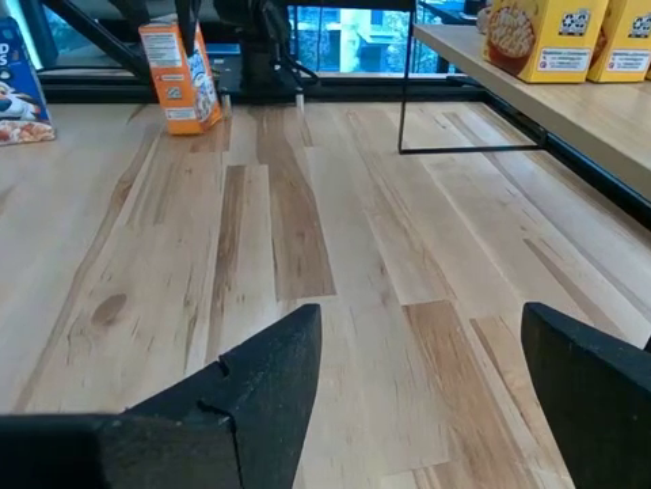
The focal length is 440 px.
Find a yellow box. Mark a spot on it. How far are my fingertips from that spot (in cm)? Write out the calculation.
Where the fingertips would meet: at (427, 319), depth ≈ 10.9 cm
Yellow box: at (541, 35), depth ≈ 26.9 cm
Ahead = object depth − fingertip depth = 26.9 − 10.9 = 16.0 cm
Right of the fingertips ≈ 8.6 cm
Down from the fingertips ≈ -14.7 cm
Distance = √(ahead² + right² + down²) = √(16.0² + 8.6² + (-14.7)²) = 23.4 cm
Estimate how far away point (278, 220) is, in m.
0.403
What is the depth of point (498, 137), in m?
0.622
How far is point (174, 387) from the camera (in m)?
0.066
